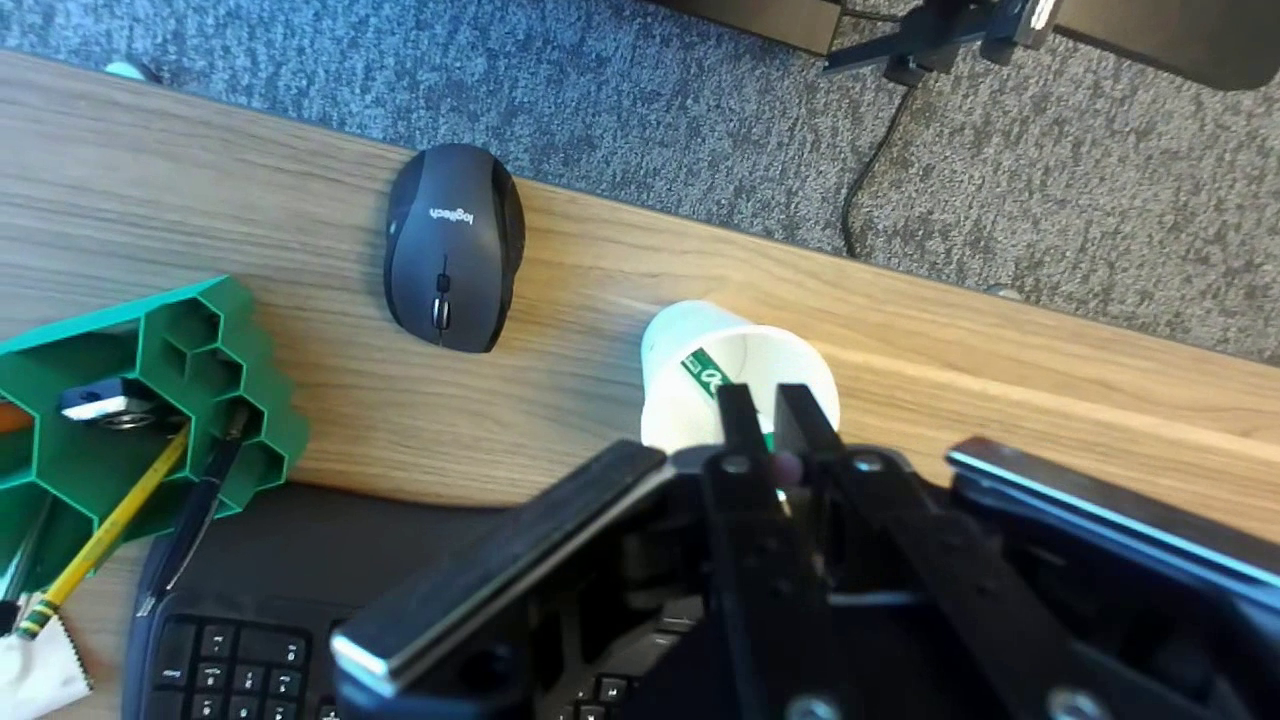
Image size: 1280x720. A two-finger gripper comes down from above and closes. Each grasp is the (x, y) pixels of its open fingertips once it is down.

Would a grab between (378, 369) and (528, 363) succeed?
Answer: No

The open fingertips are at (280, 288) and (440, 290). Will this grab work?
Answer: No

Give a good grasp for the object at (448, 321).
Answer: [[368, 243], [543, 259]]

